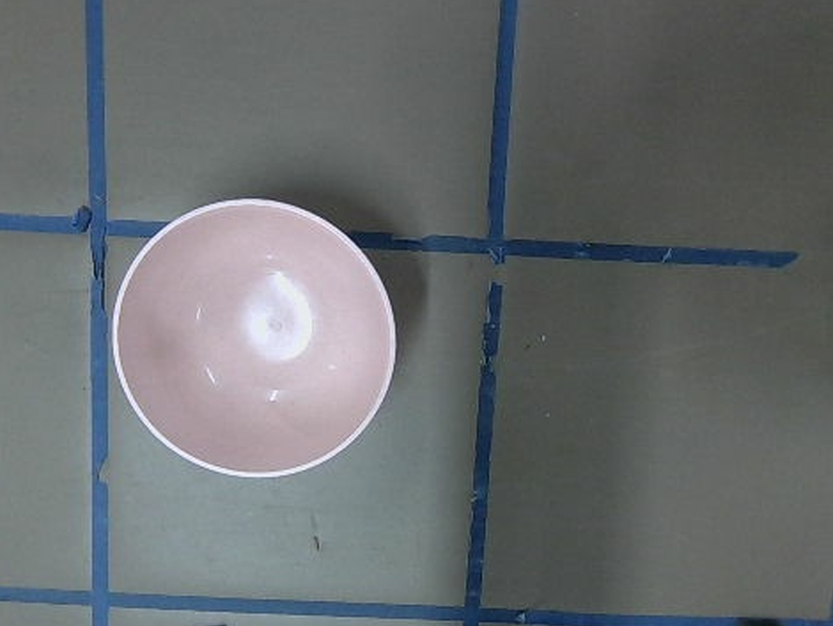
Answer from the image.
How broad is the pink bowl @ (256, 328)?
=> 15.0 centimetres.
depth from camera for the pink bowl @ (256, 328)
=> 49.6 centimetres.
